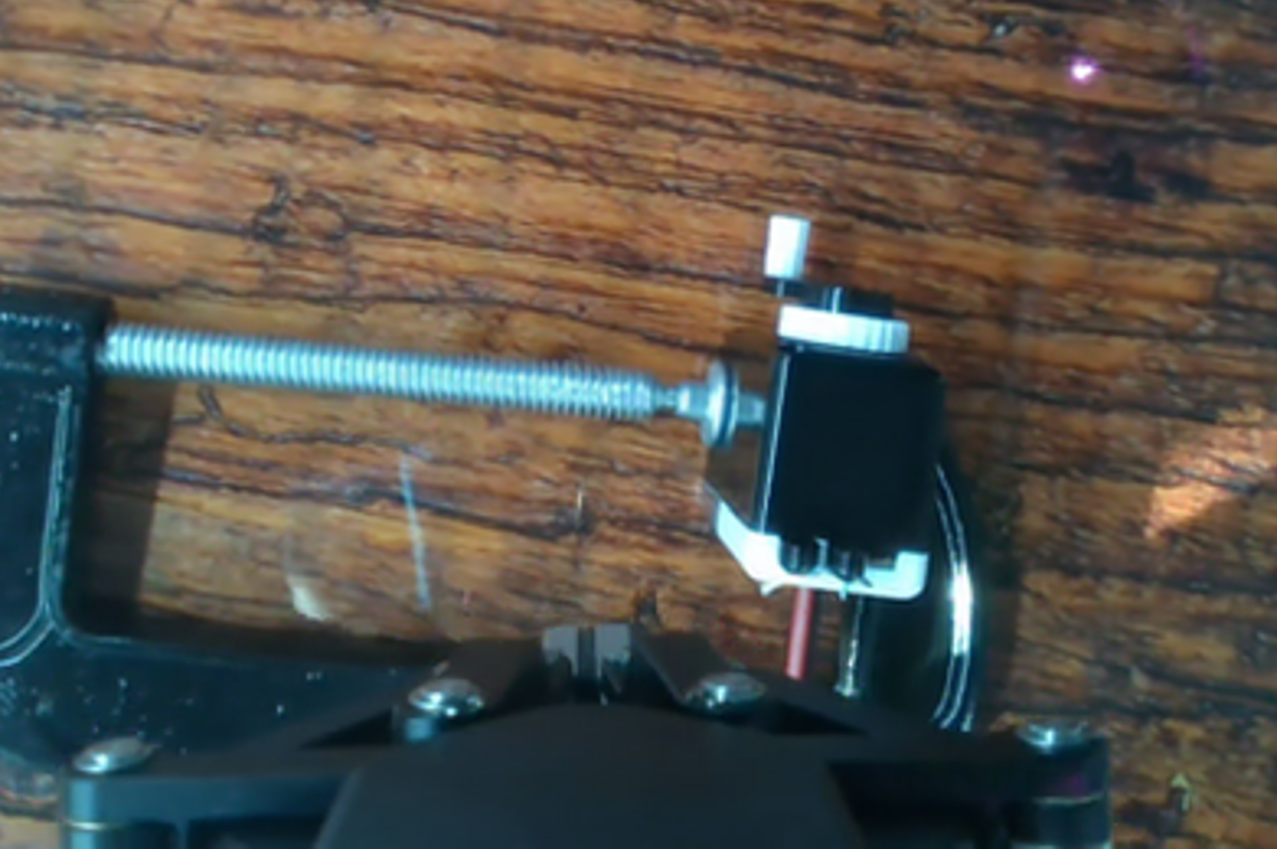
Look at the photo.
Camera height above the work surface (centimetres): 43.4
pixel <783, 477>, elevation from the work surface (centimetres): 8.4
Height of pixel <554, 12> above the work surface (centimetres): 0.0
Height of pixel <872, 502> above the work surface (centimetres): 8.3
